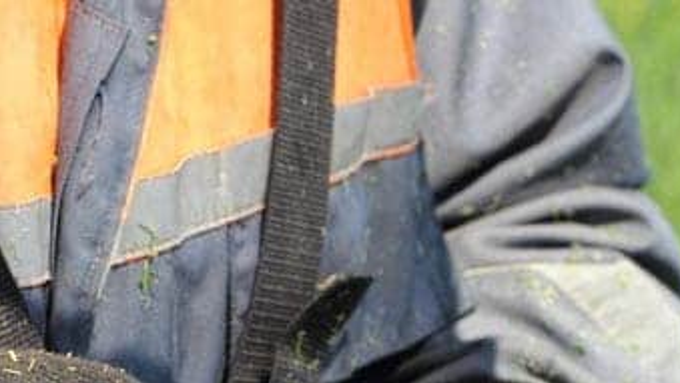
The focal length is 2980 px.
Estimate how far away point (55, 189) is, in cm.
89.3
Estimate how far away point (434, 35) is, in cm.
104.3
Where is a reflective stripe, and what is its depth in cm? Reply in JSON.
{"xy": [249, 169], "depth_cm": 94.3}
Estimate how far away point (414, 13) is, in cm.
103.5
